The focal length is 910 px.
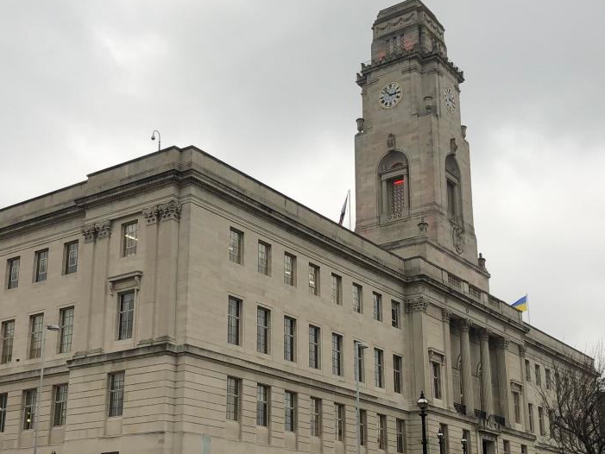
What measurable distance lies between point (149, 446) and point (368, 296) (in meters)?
22.5

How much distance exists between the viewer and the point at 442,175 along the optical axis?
242ft

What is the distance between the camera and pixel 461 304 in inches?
2759

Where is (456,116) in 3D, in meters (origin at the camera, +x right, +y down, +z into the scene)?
(13.45, -9.66, 80.11)

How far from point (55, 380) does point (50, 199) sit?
37.5 ft

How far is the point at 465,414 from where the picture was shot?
220 ft

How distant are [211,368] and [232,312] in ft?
13.5

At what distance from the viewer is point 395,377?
62221 mm

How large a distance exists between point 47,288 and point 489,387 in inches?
1427

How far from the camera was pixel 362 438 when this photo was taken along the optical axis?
185ft

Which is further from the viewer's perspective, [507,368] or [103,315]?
[507,368]

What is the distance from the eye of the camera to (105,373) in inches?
1841

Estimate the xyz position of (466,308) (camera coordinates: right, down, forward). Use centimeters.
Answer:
(1267, 631, 7083)

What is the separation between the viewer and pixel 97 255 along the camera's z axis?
50228 mm

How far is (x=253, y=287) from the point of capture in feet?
166

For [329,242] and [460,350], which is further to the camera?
[460,350]

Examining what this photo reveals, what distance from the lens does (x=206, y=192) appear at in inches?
1910

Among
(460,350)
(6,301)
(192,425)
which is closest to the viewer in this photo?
(192,425)

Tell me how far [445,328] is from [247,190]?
22840 mm

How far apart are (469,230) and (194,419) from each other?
39518 mm

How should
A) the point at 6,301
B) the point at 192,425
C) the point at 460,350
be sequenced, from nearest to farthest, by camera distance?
the point at 192,425, the point at 6,301, the point at 460,350

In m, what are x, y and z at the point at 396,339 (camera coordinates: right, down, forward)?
(6.51, 7.81, 63.33)
